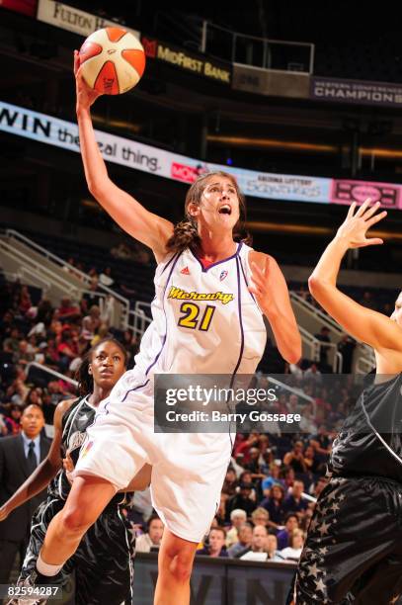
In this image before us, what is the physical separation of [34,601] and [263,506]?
6.68 metres

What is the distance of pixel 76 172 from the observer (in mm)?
22109

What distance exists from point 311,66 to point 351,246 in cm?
2066

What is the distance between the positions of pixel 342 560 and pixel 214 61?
20.3m

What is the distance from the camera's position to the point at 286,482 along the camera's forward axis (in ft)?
38.5

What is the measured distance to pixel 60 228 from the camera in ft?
71.6

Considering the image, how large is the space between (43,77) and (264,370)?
9.72 m

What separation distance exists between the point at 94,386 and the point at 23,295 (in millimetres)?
10584

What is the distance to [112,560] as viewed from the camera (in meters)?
5.17

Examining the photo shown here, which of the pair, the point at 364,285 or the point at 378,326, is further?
the point at 364,285

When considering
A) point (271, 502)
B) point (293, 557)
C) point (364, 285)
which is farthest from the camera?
point (364, 285)

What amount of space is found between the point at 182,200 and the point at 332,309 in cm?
2062

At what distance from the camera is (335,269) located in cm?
383

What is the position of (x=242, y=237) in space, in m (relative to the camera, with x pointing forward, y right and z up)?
(4.58, 0.22, 0.34)

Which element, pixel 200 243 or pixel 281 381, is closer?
pixel 200 243

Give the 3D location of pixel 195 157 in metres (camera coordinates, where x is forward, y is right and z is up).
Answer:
(22.67, -0.16, 3.81)

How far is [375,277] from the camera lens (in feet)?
79.7

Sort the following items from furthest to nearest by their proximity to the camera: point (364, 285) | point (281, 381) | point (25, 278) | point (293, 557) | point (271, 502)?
point (364, 285)
point (25, 278)
point (281, 381)
point (271, 502)
point (293, 557)

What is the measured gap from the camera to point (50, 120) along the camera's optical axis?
64.5ft

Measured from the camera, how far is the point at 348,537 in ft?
12.7

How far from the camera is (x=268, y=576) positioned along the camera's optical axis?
6.14 metres

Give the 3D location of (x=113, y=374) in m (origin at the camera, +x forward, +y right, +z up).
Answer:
(5.34, -0.54, -0.44)

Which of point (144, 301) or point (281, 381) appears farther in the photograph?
point (144, 301)
